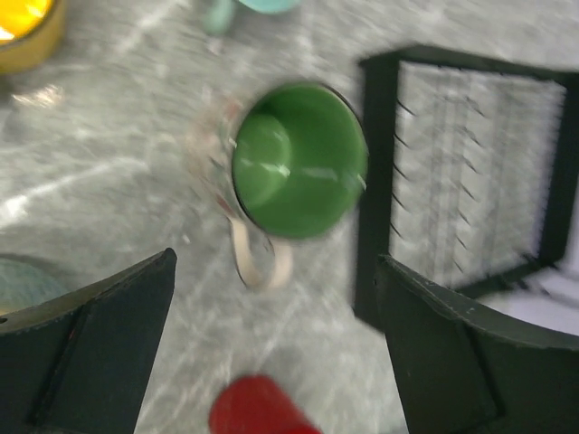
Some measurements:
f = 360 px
Question: Depth reading at the point at <144, 303>? Round it. Use a full sentence.
Answer: Along the camera's viewing axis, the point at <144, 303> is 5 in out.

Question: Compare the depth of the point at <470, 369> and the point at <190, 31>; which is closer to the camera? Use a full sentence.
Answer: Between the point at <470, 369> and the point at <190, 31>, the lens is nearest to the point at <470, 369>.

Question: From where this photo was taken, how far away is the point at <349, 352>? Round it. Use a full sentence.
Answer: From where the picture was taken, the point at <349, 352> is about 17 in away.

Question: Give me the depth of the point at <443, 301>. Round it. Use a full sentence.
Answer: The point at <443, 301> appears at a camera distance of 4 in.

Question: Which one is farther, camera-wise: the point at <130, 420> or the point at <164, 54>? Use a full sentence.
Answer: Of the point at <130, 420> and the point at <164, 54>, the camera is farther from the point at <164, 54>.

Question: Taking depth into account, what's the distance between the point at <349, 352> and the point at <164, 54>? Round it. Reply in plain English.
Answer: Straight-line distance, the point at <349, 352> to the point at <164, 54>: 15 in.

Question: What is the direct line distance between the point at <443, 301> and the point at <470, 369>? Round it. Use a full sentence.
Answer: The distance separating the point at <443, 301> and the point at <470, 369> is roughly 1 in.

